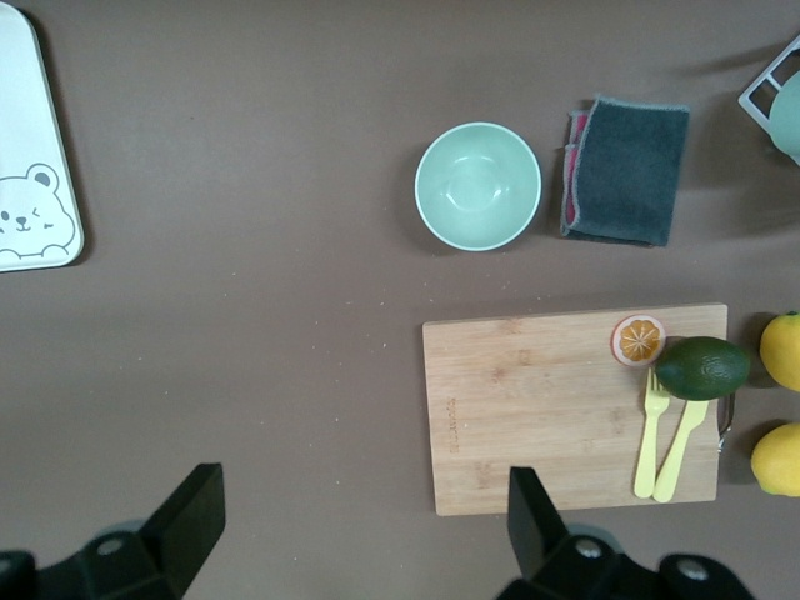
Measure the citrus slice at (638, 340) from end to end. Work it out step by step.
Physical size ≈ 5.6 cm
Edges: (611, 340), (664, 340)
Size in the image = 664 - 611 = 53 px
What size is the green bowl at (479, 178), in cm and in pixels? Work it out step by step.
Physical size ≈ 12.0 cm
Edges: (478, 123), (478, 250)
Size in the image = 250 - 123 = 127 px
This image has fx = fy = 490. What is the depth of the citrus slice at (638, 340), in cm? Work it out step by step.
Depth = focal length · physical size / size in the image = 490 · 5.6 / 53 = 51.8 cm
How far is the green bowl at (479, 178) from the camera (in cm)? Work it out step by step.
Depth = focal length · physical size / size in the image = 490 · 12.0 / 127 = 46.3 cm
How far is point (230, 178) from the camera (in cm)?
51.7
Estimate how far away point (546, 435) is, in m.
0.549
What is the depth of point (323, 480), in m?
0.587
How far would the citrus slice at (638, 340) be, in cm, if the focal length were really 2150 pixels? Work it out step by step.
Depth = focal length · physical size / size in the image = 2150 · 5.6 / 53 = 227.2 cm
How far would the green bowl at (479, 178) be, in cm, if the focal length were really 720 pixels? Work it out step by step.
Depth = focal length · physical size / size in the image = 720 · 12.0 / 127 = 68.0 cm
